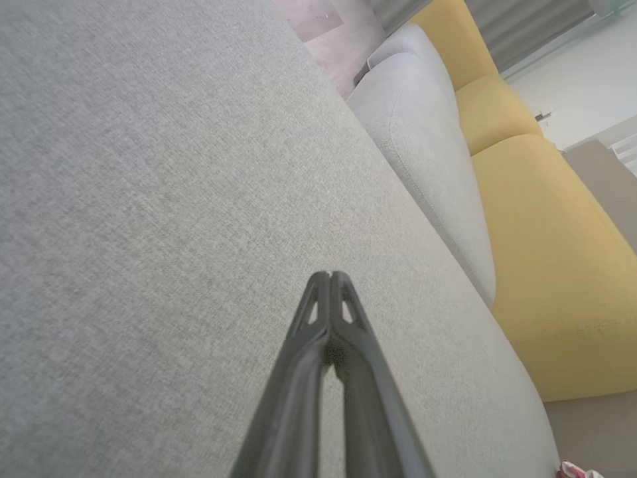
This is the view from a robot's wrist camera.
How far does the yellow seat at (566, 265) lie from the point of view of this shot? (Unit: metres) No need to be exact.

0.83m

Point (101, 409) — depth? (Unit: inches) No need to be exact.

4in

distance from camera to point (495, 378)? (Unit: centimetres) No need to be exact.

38cm

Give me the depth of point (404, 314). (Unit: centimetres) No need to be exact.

27cm

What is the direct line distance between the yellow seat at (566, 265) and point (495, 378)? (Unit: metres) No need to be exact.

0.64m

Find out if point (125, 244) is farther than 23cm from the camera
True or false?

false

